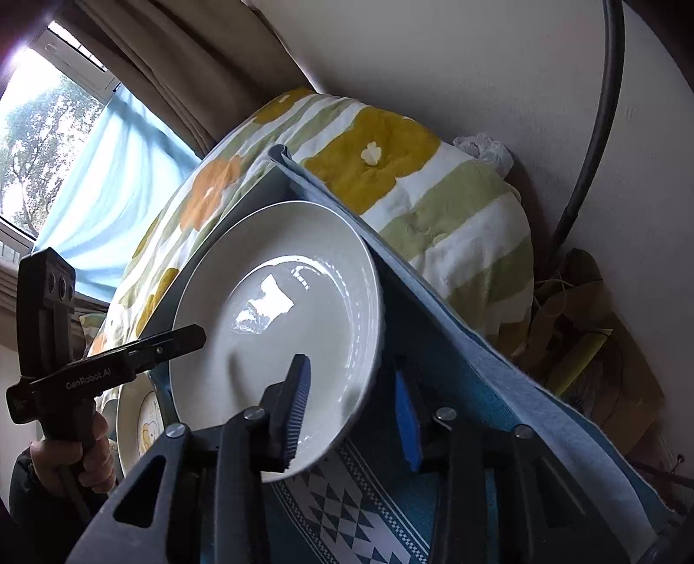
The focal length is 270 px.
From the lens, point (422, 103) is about 53cm away.
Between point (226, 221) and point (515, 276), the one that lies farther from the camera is point (515, 276).
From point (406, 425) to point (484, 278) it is 32cm.
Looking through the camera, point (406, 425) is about 8cm away.
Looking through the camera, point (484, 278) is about 34cm away.
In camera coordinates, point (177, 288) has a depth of 21cm.
